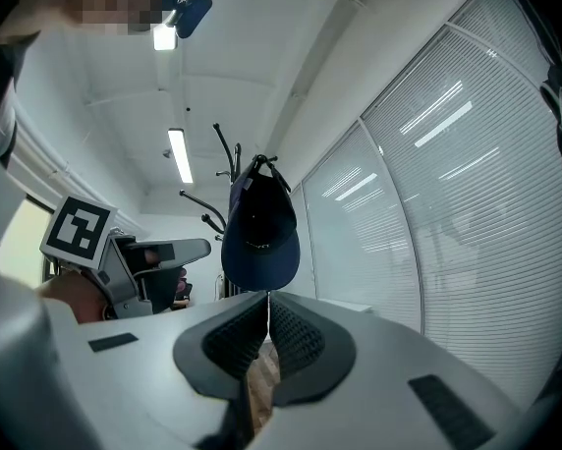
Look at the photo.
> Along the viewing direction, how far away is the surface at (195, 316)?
0.06 m.
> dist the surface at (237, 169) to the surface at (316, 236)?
1.30 m.
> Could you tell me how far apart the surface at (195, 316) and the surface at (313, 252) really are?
1.67 m.
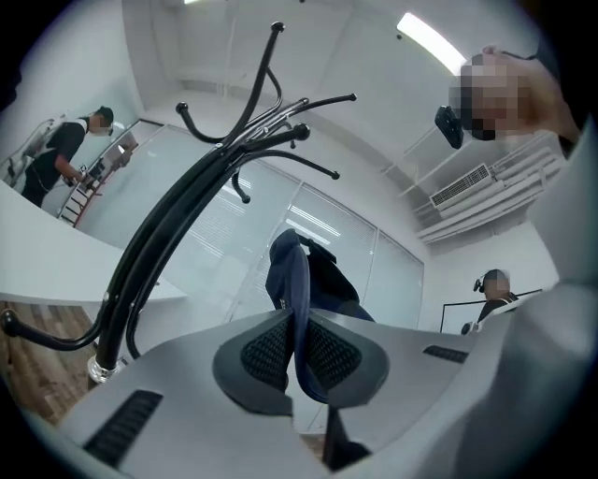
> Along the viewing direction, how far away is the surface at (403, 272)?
1.54 m.
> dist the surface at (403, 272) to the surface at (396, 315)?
0.55 m.
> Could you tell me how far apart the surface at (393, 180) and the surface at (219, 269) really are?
2.74 m.
